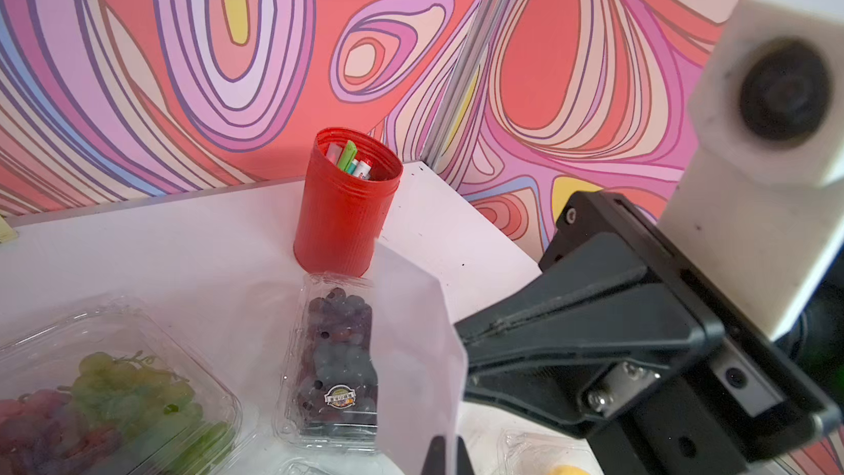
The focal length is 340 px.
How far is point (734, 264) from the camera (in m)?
0.117
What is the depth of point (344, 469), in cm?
31.8
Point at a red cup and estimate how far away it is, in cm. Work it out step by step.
Location: (345, 207)
Endpoints: (304, 193), (385, 216)
Size in the image = √((385 - 304)² + (216 - 193)²) = 84 px
Real size ≈ 9.8 cm
Depth = focal length · real size / size in the image = 340 · 9.8 / 84 = 39.7 cm
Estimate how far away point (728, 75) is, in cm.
9.8
